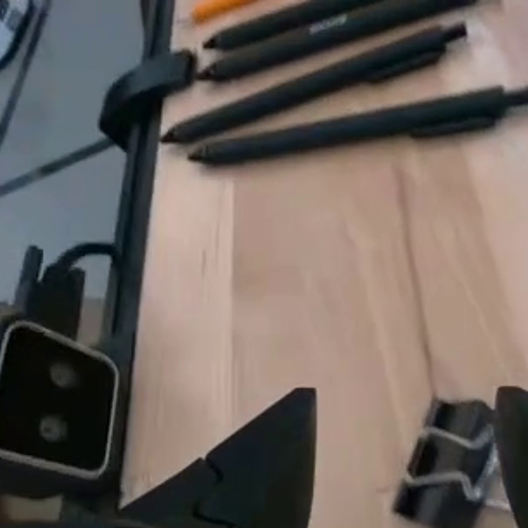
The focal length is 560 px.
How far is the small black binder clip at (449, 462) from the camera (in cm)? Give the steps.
True size ≈ 2.0 cm
Endpoints: (413, 448), (490, 479)
Size in pixels = √((490 - 413)² + (479 - 448)²) = 83 px
Depth = focal length · true size / size in pixels = 560 · 2.0 / 83 = 13.5 cm
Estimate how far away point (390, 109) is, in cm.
20.5
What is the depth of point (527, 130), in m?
0.185
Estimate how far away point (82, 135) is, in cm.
189.3
